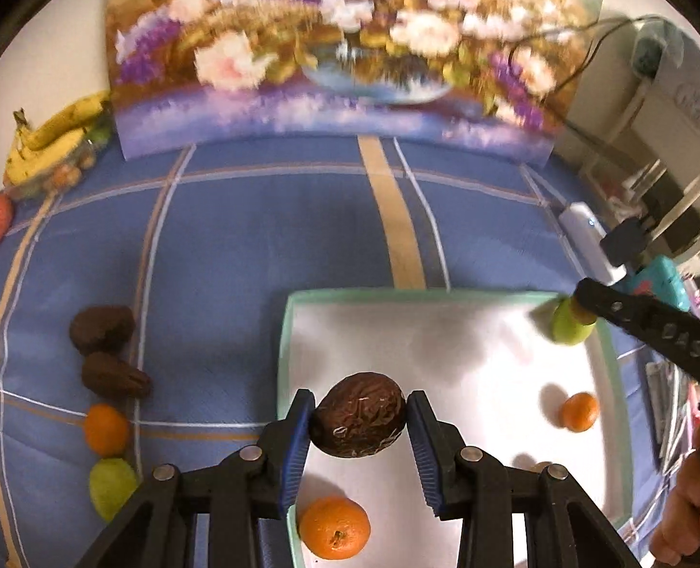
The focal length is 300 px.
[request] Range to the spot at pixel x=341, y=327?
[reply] 19.6 cm, roughly.
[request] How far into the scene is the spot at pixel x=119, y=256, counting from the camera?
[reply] That's 19.9 cm.
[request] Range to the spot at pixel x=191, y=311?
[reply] Estimated at 18.7 cm.
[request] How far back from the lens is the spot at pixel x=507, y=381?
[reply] The depth is 19.3 cm.
